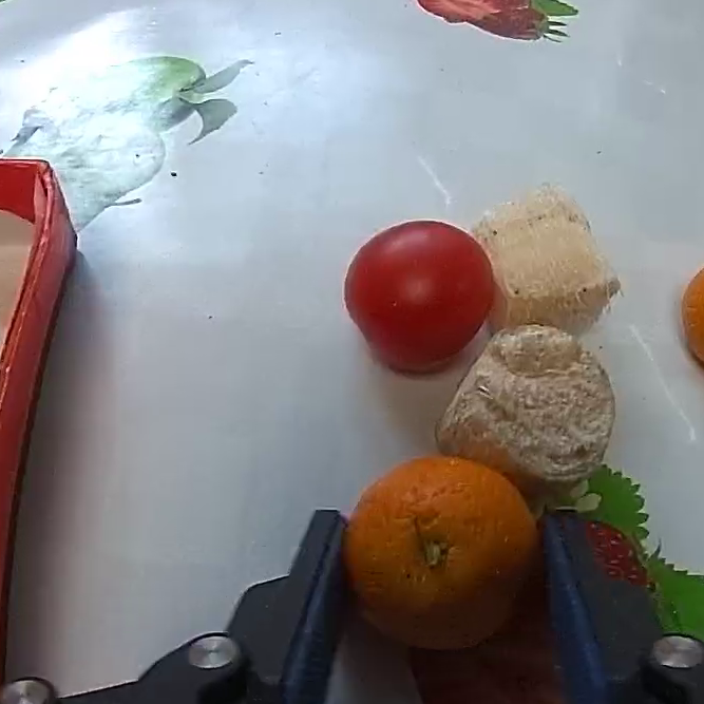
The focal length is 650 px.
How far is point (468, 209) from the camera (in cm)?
18.4
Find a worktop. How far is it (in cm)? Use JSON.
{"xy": [319, 18], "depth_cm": 23.1}
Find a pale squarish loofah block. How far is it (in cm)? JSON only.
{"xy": [546, 260], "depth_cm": 14.5}
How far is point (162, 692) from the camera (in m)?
0.068
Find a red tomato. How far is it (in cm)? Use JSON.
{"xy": [420, 293], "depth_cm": 13.5}
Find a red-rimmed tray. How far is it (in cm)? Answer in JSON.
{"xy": [15, 346], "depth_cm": 10.7}
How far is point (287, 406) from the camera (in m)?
0.143
